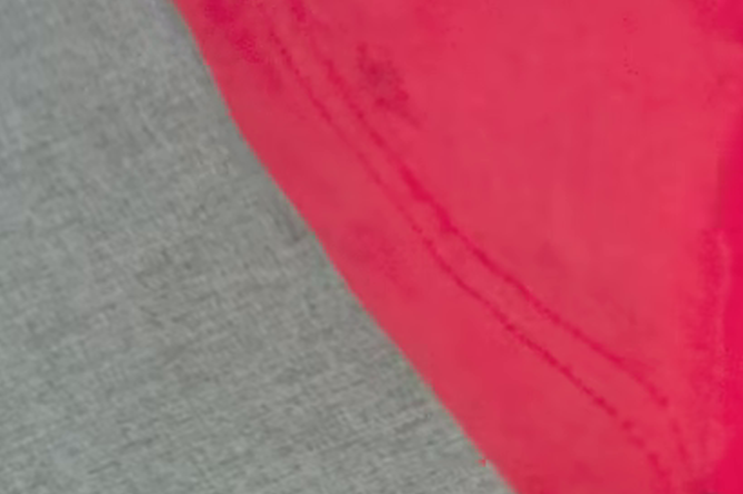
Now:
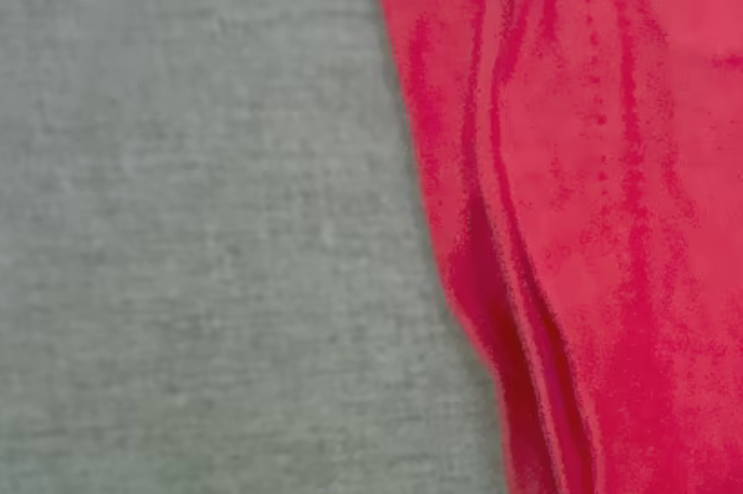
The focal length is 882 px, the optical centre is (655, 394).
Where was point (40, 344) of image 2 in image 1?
out of view
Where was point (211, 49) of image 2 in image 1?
out of view
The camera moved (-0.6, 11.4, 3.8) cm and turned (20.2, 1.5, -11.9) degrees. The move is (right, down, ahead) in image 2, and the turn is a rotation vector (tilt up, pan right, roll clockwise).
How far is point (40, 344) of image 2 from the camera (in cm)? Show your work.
In image 1: out of view, so can't triangulate
Depth by eye: about 9.7 cm
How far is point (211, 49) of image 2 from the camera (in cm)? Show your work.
In image 1: out of view, so can't triangulate
Depth by eye: about 10.6 cm
